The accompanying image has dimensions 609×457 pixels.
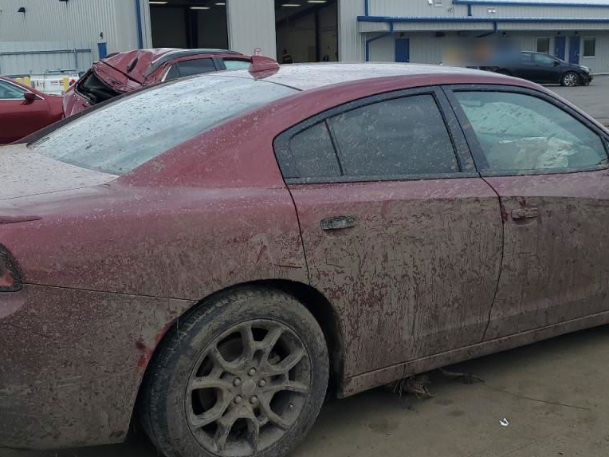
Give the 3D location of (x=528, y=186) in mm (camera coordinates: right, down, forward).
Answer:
(1058, -198, 3740)

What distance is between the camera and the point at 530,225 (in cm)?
371

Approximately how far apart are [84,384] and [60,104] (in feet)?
37.2

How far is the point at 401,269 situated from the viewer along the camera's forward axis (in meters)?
3.36

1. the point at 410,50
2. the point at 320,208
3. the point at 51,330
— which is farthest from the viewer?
the point at 410,50

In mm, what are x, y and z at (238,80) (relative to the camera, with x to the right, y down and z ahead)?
(-317, -710, 3891)

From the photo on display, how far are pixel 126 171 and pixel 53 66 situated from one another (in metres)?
30.7

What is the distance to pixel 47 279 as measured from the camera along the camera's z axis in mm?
2598

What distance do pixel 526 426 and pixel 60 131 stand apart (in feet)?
8.79

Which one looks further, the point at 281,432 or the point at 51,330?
the point at 281,432

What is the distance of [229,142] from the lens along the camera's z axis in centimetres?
313

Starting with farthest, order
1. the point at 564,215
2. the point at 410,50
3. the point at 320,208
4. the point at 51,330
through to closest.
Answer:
the point at 410,50 → the point at 564,215 → the point at 320,208 → the point at 51,330

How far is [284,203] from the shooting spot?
3076 mm

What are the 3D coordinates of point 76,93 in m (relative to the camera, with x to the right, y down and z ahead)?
(-3.37, -1.99, 11.98)

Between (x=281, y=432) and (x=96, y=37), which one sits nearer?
(x=281, y=432)

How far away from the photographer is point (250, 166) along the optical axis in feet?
10.2

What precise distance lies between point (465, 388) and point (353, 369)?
86 cm

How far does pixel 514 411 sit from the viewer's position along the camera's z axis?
3.64 metres

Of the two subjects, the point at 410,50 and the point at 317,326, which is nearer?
the point at 317,326

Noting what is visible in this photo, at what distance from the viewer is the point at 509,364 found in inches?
165

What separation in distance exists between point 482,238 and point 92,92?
9.27 meters

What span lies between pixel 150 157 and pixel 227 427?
1.09 metres

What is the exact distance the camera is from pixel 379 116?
11.5 feet
